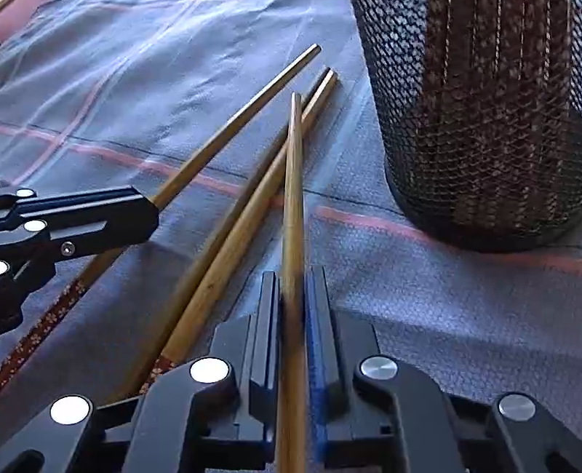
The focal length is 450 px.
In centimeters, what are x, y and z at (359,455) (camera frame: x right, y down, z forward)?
(1.2, 4.0, 7.4)

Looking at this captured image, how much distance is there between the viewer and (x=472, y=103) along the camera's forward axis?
0.307 ft

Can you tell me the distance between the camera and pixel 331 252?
0.152 metres

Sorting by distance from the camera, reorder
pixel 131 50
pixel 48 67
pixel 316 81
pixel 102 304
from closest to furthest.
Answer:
1. pixel 102 304
2. pixel 316 81
3. pixel 131 50
4. pixel 48 67

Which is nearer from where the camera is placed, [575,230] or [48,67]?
[575,230]

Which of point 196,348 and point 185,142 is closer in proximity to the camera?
point 196,348

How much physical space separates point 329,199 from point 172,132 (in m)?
0.097

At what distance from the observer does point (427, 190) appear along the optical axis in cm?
13.1

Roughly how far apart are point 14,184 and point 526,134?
0.868 ft

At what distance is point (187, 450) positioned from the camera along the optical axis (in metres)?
0.066

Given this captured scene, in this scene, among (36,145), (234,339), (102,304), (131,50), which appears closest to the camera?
(234,339)

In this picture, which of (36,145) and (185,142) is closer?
(185,142)

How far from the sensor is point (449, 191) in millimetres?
123

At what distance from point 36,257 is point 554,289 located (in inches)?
6.26

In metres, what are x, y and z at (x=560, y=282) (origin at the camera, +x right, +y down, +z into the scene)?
(0.082, 0.017, 0.119)

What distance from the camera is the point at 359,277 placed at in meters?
0.144

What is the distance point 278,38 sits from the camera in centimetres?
23.5

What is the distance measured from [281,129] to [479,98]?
11.3 cm

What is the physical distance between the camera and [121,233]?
0.157 meters

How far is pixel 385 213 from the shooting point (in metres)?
0.155

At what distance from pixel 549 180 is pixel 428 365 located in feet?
0.203

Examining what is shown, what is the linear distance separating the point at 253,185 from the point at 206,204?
2.1cm

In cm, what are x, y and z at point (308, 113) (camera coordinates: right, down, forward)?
(0.7, -5.3, 18.7)
